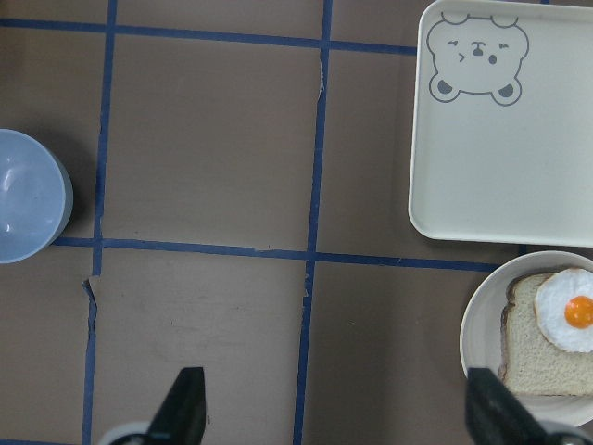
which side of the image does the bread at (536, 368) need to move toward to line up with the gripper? left
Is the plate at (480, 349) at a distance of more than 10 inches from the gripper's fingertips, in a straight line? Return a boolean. true
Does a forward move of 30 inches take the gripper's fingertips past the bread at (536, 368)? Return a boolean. true
